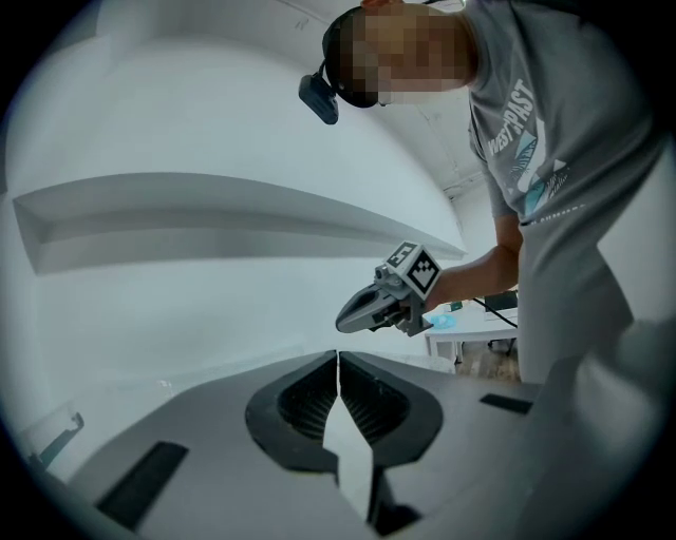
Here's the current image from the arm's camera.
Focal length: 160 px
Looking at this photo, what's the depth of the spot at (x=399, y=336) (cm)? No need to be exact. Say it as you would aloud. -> Seventy-eight centimetres
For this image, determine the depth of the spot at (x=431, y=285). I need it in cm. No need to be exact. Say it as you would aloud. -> Twenty-two centimetres
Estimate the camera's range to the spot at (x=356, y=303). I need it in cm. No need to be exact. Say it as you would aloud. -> Twenty-five centimetres
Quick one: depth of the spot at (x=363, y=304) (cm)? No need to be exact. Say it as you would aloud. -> Twenty-five centimetres
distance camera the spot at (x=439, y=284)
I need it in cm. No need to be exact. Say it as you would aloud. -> Twenty-four centimetres
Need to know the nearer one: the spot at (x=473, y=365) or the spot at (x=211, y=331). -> The spot at (x=211, y=331)
